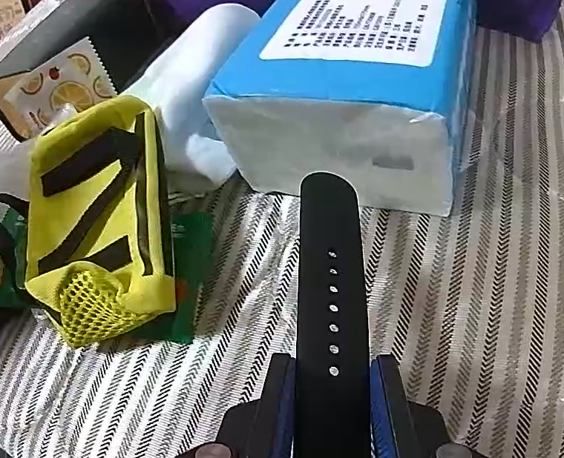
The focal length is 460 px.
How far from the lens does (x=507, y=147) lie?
18.5 centimetres

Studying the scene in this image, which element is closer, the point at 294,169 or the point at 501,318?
the point at 501,318

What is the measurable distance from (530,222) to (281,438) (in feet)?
0.43

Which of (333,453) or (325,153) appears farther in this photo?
(325,153)

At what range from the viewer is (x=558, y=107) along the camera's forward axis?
0.630 feet

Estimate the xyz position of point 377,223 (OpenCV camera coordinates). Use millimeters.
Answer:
(38, -2, 179)

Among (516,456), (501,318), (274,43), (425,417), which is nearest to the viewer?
(425,417)

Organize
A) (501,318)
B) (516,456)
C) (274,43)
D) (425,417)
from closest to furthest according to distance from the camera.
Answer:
(425,417) < (516,456) < (501,318) < (274,43)

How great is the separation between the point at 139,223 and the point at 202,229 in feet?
0.12

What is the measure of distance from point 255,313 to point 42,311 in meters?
0.12

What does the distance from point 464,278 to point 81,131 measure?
17.4cm

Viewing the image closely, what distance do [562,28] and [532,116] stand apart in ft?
0.33

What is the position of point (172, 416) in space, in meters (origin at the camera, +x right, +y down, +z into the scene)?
(-0.042, 0.069, 0.156)

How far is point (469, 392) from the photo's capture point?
0.13 meters

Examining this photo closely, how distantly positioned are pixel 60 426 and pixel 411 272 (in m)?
0.16

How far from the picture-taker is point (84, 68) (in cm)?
23.5

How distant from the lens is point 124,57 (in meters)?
0.29

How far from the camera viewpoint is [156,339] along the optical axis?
177 mm

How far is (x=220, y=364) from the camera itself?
0.539 feet

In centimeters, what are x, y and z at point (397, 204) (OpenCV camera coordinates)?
(4.5, -1.0, 17.4)

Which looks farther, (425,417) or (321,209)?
(321,209)

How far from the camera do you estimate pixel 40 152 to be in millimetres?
197

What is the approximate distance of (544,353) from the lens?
132 mm
